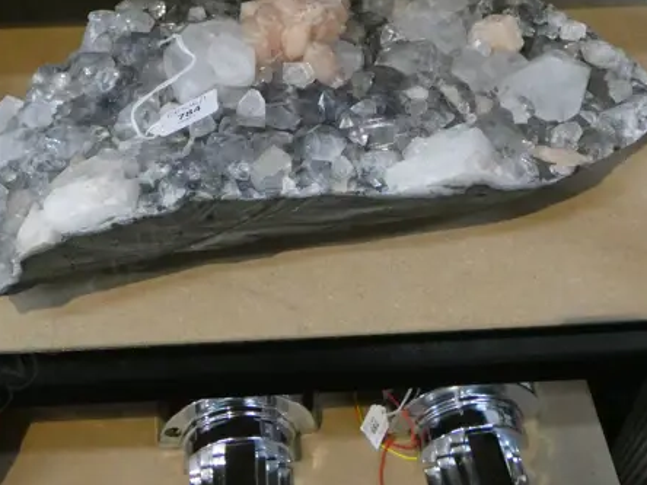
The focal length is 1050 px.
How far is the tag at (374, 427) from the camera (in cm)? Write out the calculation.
Edges: (386, 407), (368, 442)
Actual size ~ 3.2 cm
Apparent size = sqrt((386 - 368)**2 + (442 - 407)**2) = 39 px
Distance = focal length * actual size / apparent size = 1050 * 3.2 / 39 = 86.2 cm
